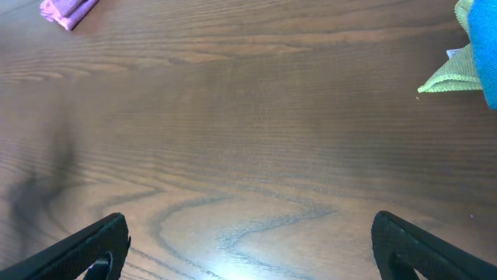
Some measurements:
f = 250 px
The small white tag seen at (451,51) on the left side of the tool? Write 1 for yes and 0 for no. 0
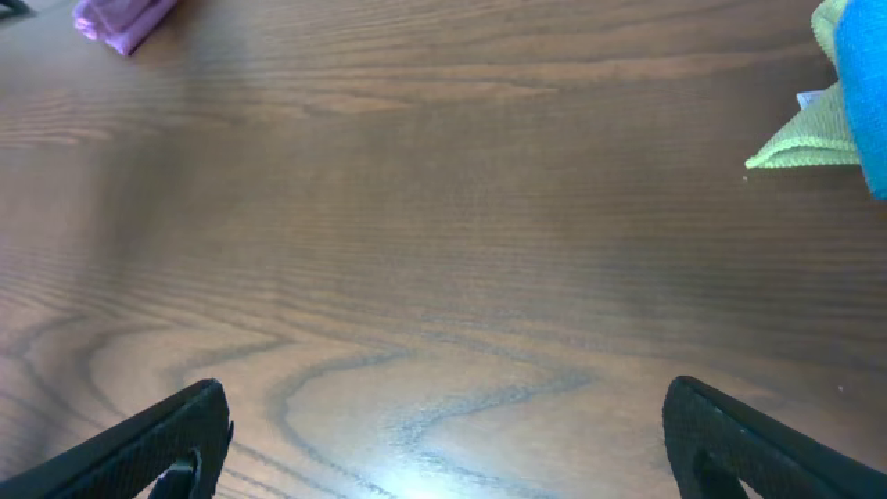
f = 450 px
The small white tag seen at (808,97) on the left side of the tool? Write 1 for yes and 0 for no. 0
